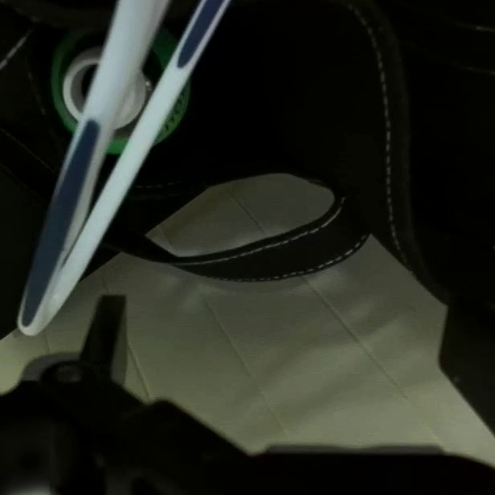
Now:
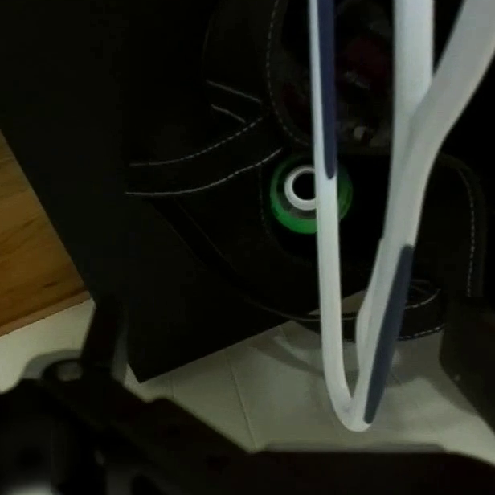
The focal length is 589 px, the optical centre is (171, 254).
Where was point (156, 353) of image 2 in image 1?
[8, 301]
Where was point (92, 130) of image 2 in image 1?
out of view
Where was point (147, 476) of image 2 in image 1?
on the gripper
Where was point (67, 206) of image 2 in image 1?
out of view
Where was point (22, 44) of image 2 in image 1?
out of view
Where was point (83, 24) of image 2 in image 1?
out of view
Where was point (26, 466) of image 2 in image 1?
on the gripper
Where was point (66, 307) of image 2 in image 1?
out of view
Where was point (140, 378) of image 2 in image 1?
out of view
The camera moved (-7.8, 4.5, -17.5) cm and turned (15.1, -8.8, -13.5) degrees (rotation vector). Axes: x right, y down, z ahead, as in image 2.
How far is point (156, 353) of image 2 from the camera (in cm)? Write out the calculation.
Same point in image 1: (8, 301)
Lens distortion: small
Without the rotation = (8, 301) rotated by (-15.1, 8.8, 13.5) degrees = (71, 428)
Disparity in x = 71 - 156 = -85 px
Pixels from centre = 71 - 171 = -100 px
Depth = (focal length * move right - pixels from centre * move ahead) / disparity = (589 * (-7.8) - (-100) * (-17.5)) / (-85) = (-4594.2 - 1750) / (-85) = -6344.2 / (-85) = 74.6 cm
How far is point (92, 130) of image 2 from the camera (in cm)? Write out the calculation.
Same point in image 1: out of view, so can't triangulate
Depth by eye: about 64.8 cm
